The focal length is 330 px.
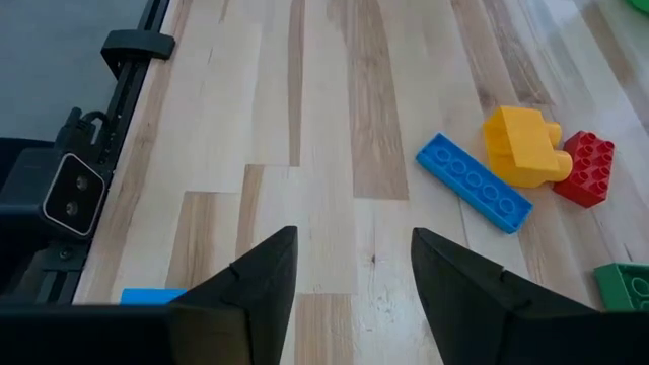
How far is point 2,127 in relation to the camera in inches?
44.50

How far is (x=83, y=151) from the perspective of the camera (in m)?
0.228

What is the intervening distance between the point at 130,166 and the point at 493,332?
0.271 meters

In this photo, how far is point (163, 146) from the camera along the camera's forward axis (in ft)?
0.876

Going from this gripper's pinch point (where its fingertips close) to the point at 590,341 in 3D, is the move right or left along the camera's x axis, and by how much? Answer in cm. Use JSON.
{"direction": "right", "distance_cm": 2.4}

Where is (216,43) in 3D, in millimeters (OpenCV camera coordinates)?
(-108, -140, 326)

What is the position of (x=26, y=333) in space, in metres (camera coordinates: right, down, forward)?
(-0.032, 0.016, 0.035)

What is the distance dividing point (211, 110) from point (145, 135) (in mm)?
58

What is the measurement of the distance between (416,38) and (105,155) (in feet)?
1.071

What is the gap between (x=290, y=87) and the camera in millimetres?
311

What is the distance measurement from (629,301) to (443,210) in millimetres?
136

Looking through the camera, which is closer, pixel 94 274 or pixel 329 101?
pixel 94 274

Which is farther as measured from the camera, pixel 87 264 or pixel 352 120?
pixel 352 120

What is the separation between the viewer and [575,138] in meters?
0.300

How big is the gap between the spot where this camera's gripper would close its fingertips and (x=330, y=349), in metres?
0.137

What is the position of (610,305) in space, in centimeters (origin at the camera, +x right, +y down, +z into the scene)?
(21.0, 9.0, 23.9)

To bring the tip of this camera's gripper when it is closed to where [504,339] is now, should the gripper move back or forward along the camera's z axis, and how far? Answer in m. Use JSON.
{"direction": "back", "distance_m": 0.050}

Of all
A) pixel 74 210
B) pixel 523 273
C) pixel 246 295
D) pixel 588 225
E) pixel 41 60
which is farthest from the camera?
pixel 41 60

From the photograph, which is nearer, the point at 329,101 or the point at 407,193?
the point at 407,193

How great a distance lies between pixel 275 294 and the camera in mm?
76

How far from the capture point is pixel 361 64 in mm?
335

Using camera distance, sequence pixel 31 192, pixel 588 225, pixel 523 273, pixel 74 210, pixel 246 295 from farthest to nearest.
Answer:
pixel 588 225 → pixel 523 273 → pixel 74 210 → pixel 31 192 → pixel 246 295

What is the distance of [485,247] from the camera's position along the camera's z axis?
0.257 meters

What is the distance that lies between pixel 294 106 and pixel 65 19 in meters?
1.665

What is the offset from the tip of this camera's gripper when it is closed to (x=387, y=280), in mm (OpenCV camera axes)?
(35, 51, 128)

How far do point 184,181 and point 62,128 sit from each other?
8.4 cm

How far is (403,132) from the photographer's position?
0.300m
